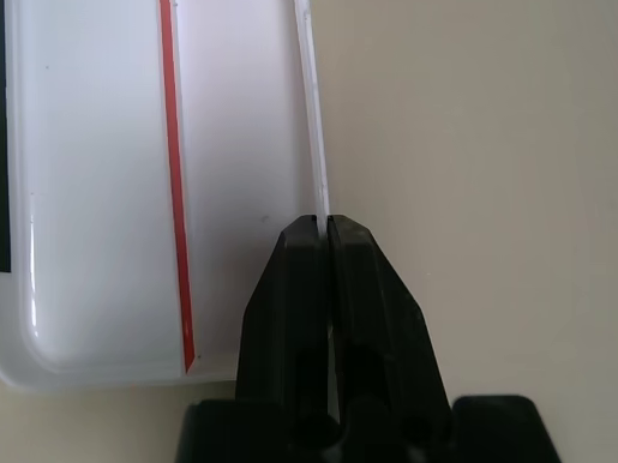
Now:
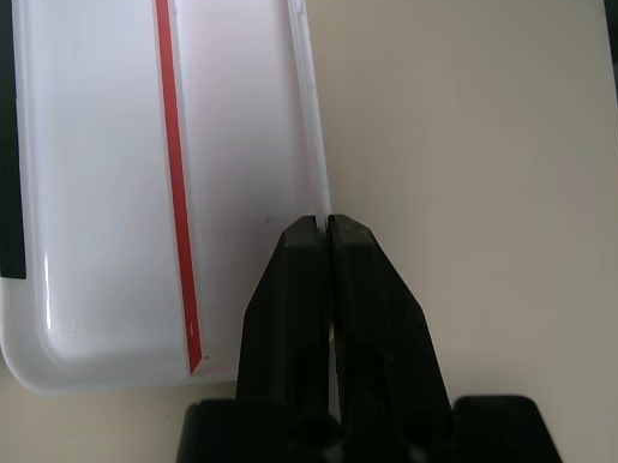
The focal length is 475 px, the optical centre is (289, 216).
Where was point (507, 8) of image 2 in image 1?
out of view
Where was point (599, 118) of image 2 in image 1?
out of view
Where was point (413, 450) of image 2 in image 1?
on the gripper
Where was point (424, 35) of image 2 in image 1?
out of view
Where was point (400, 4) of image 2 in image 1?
out of view
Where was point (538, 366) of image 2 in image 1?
out of view
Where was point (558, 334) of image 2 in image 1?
out of view
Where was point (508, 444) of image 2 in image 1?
on the gripper
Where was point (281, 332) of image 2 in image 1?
on the gripper
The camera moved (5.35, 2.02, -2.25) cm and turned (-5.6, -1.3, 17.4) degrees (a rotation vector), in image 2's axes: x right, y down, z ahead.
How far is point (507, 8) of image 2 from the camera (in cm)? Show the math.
In image 1: out of view, so can't triangulate
Depth: about 13.4 cm
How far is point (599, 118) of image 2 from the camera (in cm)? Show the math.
In image 1: out of view, so can't triangulate
Depth: about 12.7 cm
